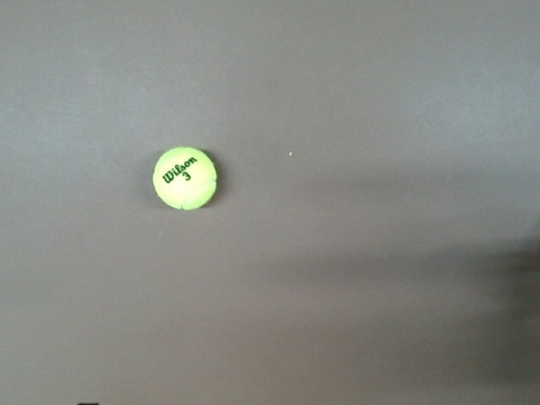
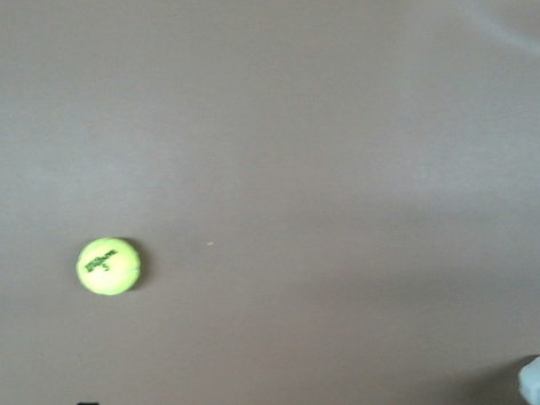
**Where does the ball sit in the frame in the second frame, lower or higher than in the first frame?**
lower

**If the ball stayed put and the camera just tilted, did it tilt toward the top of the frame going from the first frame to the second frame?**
yes

